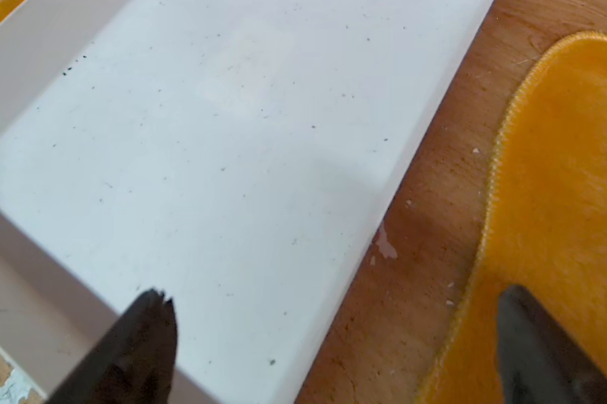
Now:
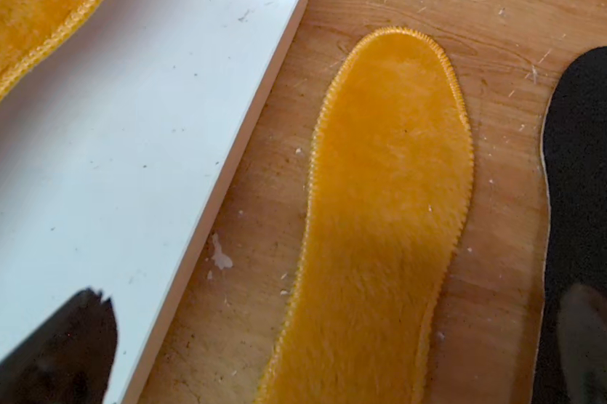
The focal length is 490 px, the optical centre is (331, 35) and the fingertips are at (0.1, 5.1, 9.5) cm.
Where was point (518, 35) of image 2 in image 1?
out of view
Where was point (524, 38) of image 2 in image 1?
out of view
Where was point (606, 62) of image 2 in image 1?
out of view
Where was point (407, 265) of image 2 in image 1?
[598, 318]
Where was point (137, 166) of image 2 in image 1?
[306, 124]
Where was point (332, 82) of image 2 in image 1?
[522, 83]
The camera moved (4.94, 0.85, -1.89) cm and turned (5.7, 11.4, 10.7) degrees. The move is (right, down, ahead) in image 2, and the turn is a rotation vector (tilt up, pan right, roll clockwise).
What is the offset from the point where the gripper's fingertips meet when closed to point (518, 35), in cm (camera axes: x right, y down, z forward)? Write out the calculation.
In image 1: out of view, so can't triangulate
Depth ≈ 30.1 cm
Right of the camera = (x − centre x) × depth ÷ focal length = (518 − 331) × 30.1 ÷ 490 = 11.5 cm
Down from the camera = (y − centre y) × depth ÷ focal length = (35 − 35) × 30.1 ÷ 490 = 0.0 cm
From the fingertips = (right, down, depth) − fingertips = (11.5, 0.0, 30.1) − (0.1, 5.1, 9.5) = (11.4, -5.1, 20.6) cm
Is that point where the fingertips would close? no
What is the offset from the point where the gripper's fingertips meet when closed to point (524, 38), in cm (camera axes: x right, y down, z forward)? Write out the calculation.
In image 1: out of view, so can't triangulate
Depth ≈ 30.0 cm
Right of the camera = (x − centre x) × depth ÷ focal length = (524 − 331) × 30.0 ÷ 490 = 11.8 cm
Down from the camera = (y − centre y) × depth ÷ focal length = (38 − 35) × 30.0 ÷ 490 = 0.2 cm
From the fingertips = (right, down, depth) − fingertips = (11.8, 0.2, 30.0) − (0.1, 5.1, 9.5) = (11.7, -4.9, 20.5) cm
Is that point where the fingertips would close? no
